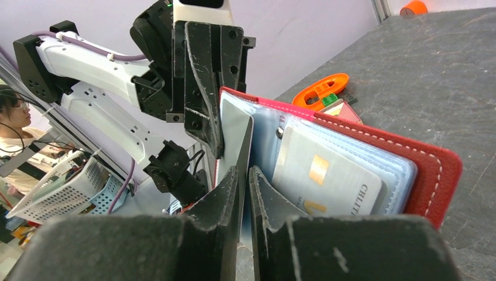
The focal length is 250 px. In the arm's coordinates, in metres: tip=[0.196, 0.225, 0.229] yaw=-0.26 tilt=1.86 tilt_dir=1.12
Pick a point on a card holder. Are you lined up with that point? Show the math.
Card holder: at (438, 162)
Spot straight below the gripper: (244, 169)
Error right in the image: about 0.077 m
Error up in the image: about -0.054 m (as if seen from straight overhead; perspective puts the point's pixel above the landing spot)
Image right, in the arm's axes = (cos(yaw), sin(yaw)) = (cos(-0.26), sin(-0.26)) = (0.966, -0.257)
Image up, in the arm's axes = (-sin(yaw), cos(yaw)) = (0.257, 0.966)
Move = error right * image right + error up * image up = 0.077 * (0.966, -0.257) + (-0.054) * (0.257, 0.966) = (0.061, -0.072) m
New position = tip + move = (0.196, 0.225) + (0.061, -0.072) = (0.257, 0.153) m
Distance to move = sqrt(0.061^2 + (-0.072)^2) = 0.094 m
Lined up (within 0.02 m)? 0.094 >= 0.02, so no
